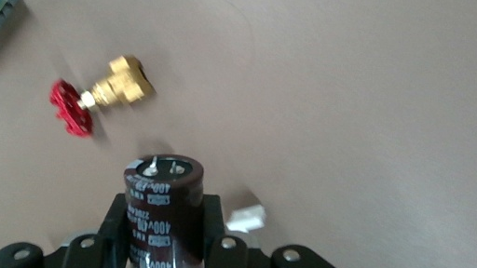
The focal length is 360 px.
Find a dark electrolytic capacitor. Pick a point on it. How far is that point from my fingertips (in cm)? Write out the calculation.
Where the fingertips would meet: pixel (166, 227), depth ≈ 16.4 cm
Dark electrolytic capacitor: pixel (164, 182), depth ≈ 12.5 cm
Forward = object depth − fingertip depth = 12.5 − 16.4 = -3.9 cm
Right of the fingertips ≈ 0.2 cm
Down from the fingertips ≈ -3.0 cm
Distance = √(forward² + right² + down²) = √((-3.9)² + 0.2² + (-3.0)²) = 4.9 cm
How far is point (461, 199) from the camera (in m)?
0.26
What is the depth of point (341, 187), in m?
0.28
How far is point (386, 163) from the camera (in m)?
0.27
